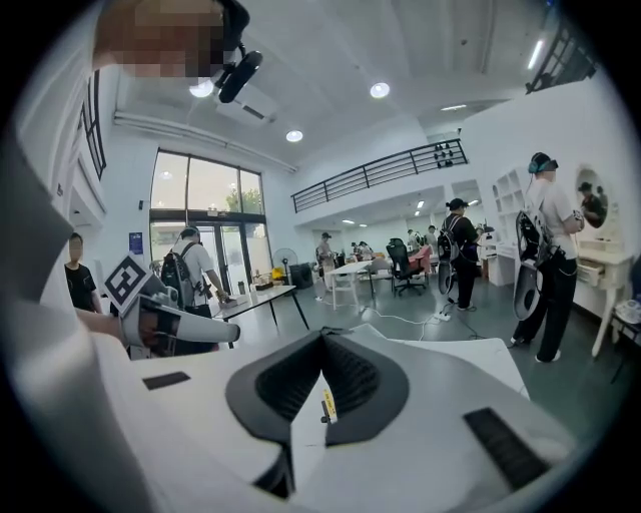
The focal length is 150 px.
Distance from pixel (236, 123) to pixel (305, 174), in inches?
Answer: 120
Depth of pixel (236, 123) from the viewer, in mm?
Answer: 3155
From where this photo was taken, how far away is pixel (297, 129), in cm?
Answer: 404
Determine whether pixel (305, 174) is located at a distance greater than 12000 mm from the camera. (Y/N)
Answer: N
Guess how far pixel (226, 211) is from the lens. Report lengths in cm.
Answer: 407
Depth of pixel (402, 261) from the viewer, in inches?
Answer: 106
